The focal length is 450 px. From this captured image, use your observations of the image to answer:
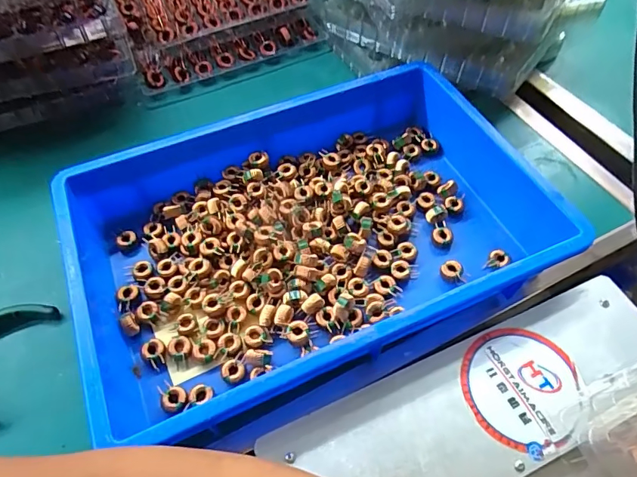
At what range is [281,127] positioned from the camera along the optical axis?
0.508 metres

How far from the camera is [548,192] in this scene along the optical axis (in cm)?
42.4

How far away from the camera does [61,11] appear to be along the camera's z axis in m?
0.485

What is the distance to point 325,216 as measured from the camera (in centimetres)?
48.3

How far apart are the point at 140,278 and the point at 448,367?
0.303m

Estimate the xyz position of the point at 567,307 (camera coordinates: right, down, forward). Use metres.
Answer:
(0.221, 0.061, 0.400)

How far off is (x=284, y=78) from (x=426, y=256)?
363mm

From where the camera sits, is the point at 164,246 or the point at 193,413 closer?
the point at 193,413

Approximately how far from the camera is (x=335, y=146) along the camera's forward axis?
548mm

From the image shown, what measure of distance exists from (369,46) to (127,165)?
14.40 inches

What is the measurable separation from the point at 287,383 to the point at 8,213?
0.439m

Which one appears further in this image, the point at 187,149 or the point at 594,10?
the point at 594,10

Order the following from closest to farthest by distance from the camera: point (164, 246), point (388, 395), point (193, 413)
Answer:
point (193, 413) < point (388, 395) < point (164, 246)

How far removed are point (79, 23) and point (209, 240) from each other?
284 millimetres

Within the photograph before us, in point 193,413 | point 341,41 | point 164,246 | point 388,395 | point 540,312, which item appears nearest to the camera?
point 193,413

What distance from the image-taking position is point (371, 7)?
0.603 metres

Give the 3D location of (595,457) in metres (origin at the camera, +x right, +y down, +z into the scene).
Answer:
(0.199, 0.158, 0.325)

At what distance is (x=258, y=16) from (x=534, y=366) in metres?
0.570

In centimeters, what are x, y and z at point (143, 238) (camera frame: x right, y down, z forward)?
(-18.5, 0.0, 47.9)

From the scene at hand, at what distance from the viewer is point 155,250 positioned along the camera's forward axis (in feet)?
1.536

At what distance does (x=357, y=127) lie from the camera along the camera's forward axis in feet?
1.809

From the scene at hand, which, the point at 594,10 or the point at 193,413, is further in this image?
the point at 594,10

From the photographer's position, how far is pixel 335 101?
1.677 ft
